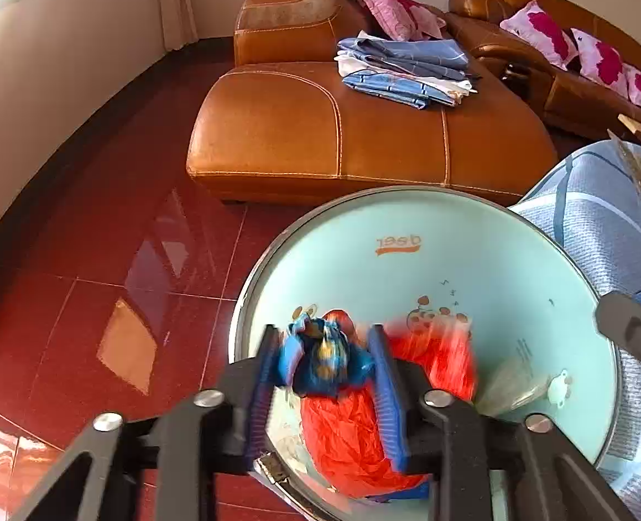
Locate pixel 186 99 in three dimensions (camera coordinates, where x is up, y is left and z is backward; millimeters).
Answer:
(870, 732, -1614)

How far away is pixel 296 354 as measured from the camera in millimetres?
101

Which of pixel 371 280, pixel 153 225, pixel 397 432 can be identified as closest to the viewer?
pixel 397 432

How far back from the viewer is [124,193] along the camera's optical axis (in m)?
1.114

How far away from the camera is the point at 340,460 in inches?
6.78

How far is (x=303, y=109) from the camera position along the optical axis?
0.757m

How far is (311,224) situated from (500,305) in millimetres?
172

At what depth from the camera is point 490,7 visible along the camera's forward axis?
1531 millimetres

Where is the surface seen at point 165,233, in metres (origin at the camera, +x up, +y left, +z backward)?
(0.083, 0.483, -0.988)

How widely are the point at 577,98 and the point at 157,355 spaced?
7.229 feet

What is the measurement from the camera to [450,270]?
0.880 feet

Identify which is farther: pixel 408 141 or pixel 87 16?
pixel 87 16

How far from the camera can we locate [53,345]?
2.320ft

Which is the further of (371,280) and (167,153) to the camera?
(167,153)

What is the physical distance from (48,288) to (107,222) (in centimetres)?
31.5

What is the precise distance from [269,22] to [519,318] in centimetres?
107.6

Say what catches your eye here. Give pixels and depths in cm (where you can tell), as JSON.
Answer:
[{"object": "orange leather sofa", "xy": [350, 136], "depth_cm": 73.4}, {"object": "clear wrapper", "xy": [510, 385]}, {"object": "pale green basin", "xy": [488, 241], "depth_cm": 23.0}, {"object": "blue crumpled wrapper", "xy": [322, 358], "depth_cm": 10.2}]

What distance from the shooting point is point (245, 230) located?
3.235ft
